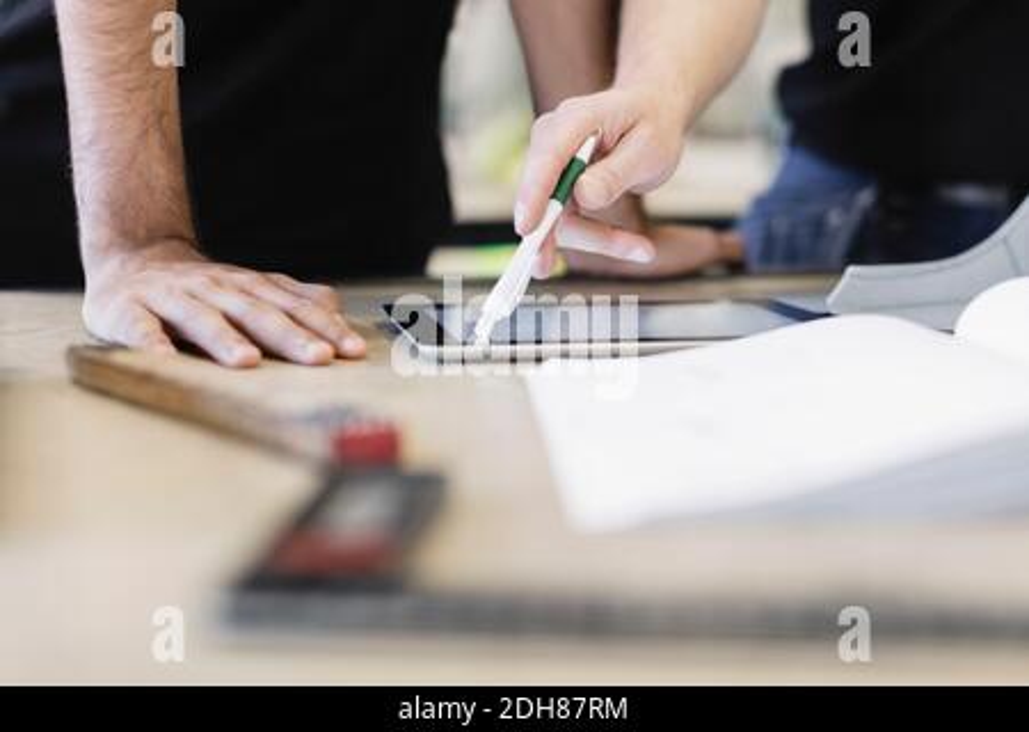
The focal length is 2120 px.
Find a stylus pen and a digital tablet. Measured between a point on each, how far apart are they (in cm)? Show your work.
Stylus pen: at (531, 248), depth ~ 116.2 cm
Digital tablet: at (586, 328), depth ~ 119.5 cm
Difference in the image plane ~ 5.3 cm
Depth difference = 119.5 - 116.2 = 3.3 cm
Total distance = sqrt(difference in the image plane**2 + depth difference**2) = sqrt(5.3**2 + 3.3**2) = 6.2 cm
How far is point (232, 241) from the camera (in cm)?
156.2
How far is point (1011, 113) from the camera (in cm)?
159.9
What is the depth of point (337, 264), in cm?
161.2
